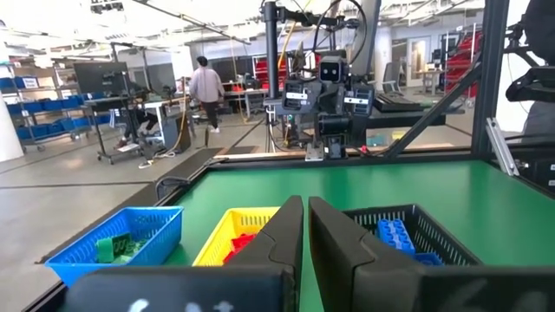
Q1. what is distance of the point at (x=64, y=162) to the camera
Report lengths in m.
A1. Approx. 3.34 m.

Q2. what is distance of the point at (x=85, y=152) to the camera
Report lengths in m.
A2. Approx. 3.67 m.

Q3. what is distance of the point at (x=184, y=65) to the camera
Report lengths in m.
A3. Approx. 4.17 m.

Q4. what is distance of the point at (x=516, y=223) to the camera
Report lengths in m.
A4. Approx. 0.38 m.

Q5. what is distance of the point at (x=103, y=178) to the camera
Report lengths in m.
A5. Approx. 2.76 m.

Q6. what is distance of the point at (x=333, y=243) to the camera
Report lengths in m.
A6. Approx. 0.07 m.

Q7. What depth would a depth sensor at the camera report for the point at (x=243, y=200) in m?
A7. Approx. 0.51 m.

